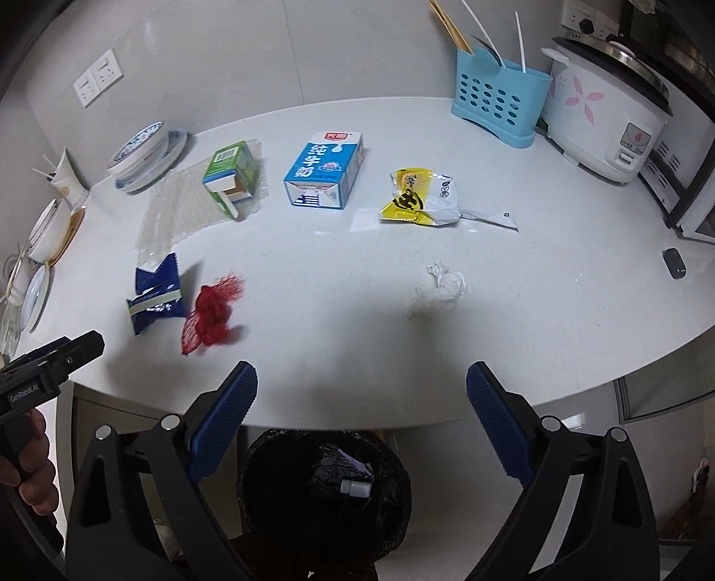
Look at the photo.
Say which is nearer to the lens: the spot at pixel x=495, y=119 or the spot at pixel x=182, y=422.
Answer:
The spot at pixel x=182, y=422
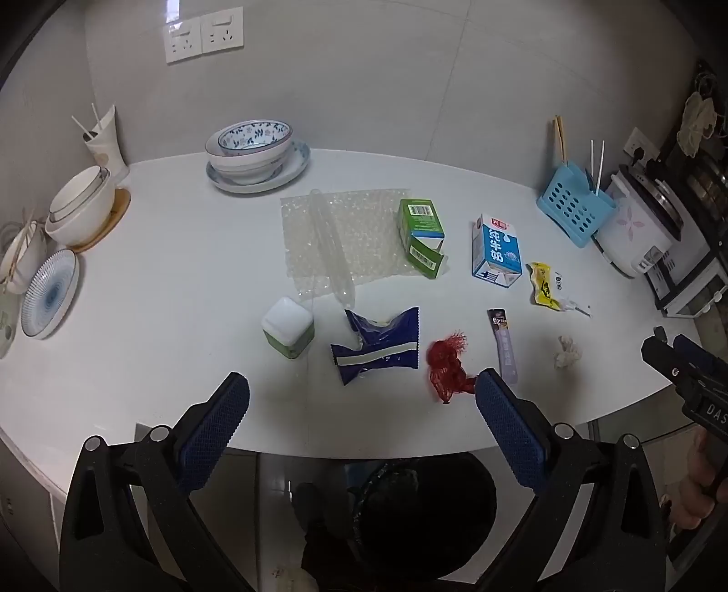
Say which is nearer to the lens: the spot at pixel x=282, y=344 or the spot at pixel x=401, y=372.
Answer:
The spot at pixel x=282, y=344
